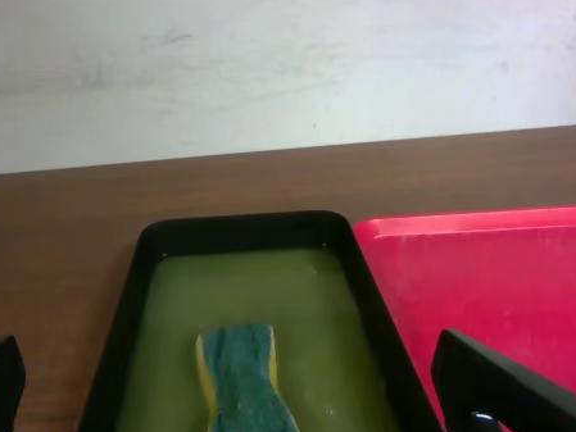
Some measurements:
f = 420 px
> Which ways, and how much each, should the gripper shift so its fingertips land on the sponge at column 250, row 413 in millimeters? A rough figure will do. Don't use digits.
Twelve millimetres to the right; one hundred thirty-seven millimetres down; ninety millimetres forward
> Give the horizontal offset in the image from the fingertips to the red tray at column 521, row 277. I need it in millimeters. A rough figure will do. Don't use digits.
Two hundred forty-eight millimetres to the right
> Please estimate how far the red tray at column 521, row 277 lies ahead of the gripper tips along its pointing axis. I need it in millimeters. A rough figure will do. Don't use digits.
Two hundred twenty millimetres
